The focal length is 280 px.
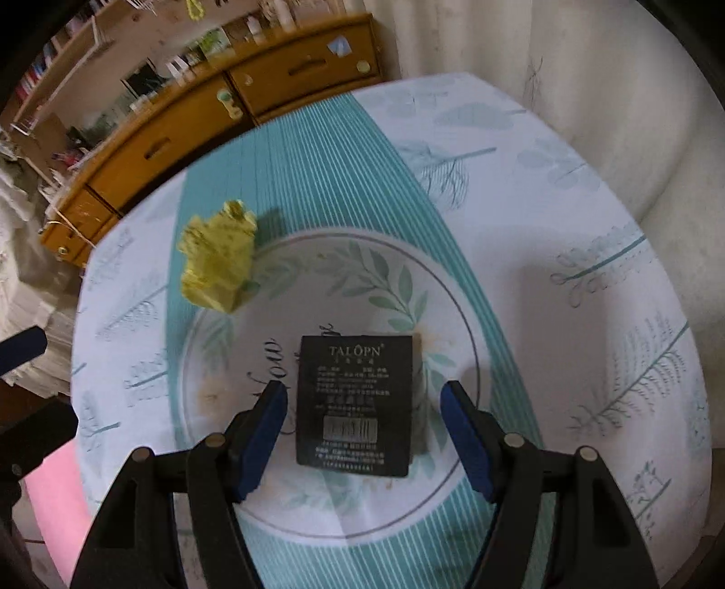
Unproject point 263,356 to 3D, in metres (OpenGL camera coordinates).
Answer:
(-0.062, -0.028, -0.163)

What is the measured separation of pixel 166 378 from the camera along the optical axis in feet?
0.56

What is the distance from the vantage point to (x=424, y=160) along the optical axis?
0.654ft

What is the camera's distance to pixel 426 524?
11.3 centimetres

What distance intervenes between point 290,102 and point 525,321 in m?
0.68

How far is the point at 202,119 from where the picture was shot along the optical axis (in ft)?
1.49

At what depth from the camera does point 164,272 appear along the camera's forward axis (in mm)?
212

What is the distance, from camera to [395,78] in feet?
1.56

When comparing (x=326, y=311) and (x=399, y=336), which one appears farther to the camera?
(x=326, y=311)

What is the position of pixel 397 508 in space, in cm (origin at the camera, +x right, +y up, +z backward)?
(1.8, -10.4, -11.9)

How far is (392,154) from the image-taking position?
20.8 centimetres

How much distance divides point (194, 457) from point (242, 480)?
0.02m

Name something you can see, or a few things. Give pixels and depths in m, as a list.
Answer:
- mat (453, 281): 0.158 m
- flat black packet (356, 403): 0.134 m

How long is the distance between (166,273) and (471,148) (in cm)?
29.7

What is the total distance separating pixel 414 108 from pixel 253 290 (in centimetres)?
24.5

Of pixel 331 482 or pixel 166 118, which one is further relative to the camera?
pixel 166 118

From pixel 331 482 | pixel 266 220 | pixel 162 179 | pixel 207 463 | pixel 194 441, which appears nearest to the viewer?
pixel 207 463

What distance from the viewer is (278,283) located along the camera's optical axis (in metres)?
0.18
